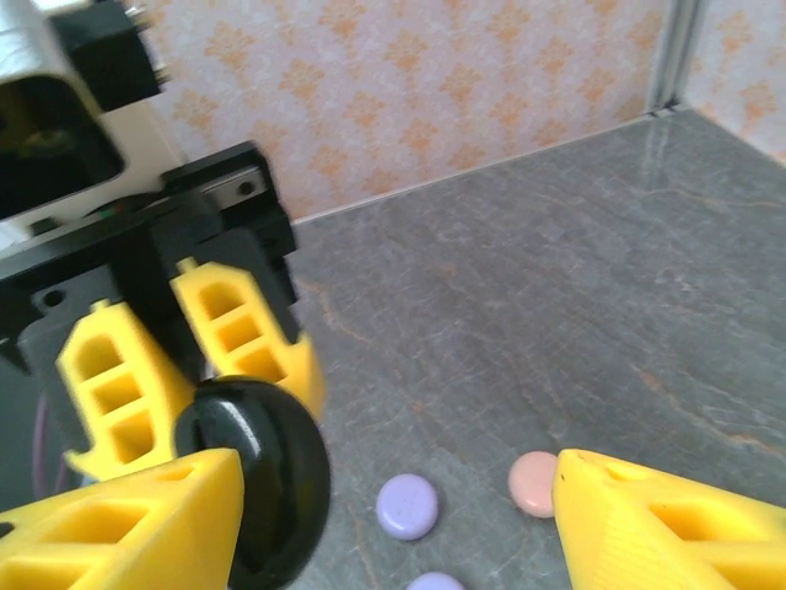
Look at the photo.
Question: Where does the pink disc seen at [537, 483] sit laterally compared with the fingertips?
Answer: right: 105 mm

Question: How far up or down in the gripper frame must the TCP shift to be aligned with the pink disc seen at [537, 483]?
Answer: down: 218 mm

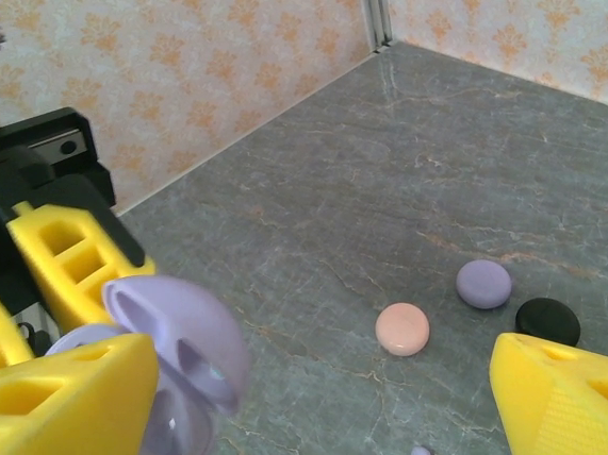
Question: Where does the black disc seen at [547, 320] sit laterally compared with the fingertips?
Answer: right: 191 mm

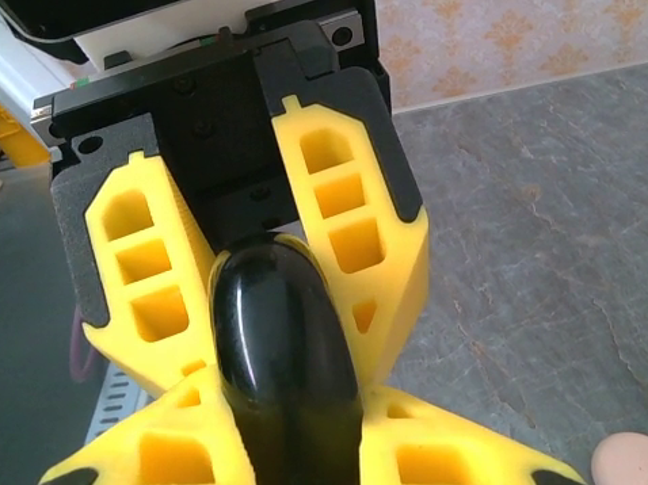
Question: Where does the pink disc seen at [640, 477] sit laterally compared with the fingertips?
Answer: right: 190 mm

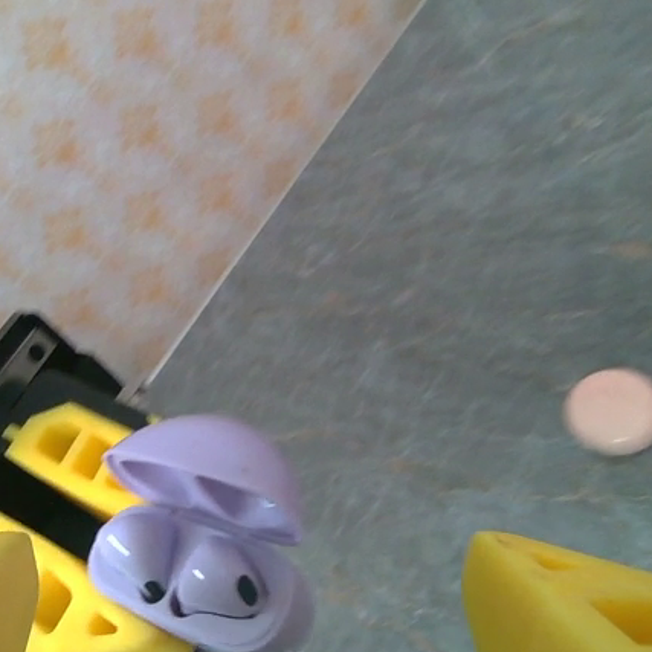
Question: Where does the pink disc seen at [617, 413] sit laterally compared with the fingertips?
Answer: right: 203 mm

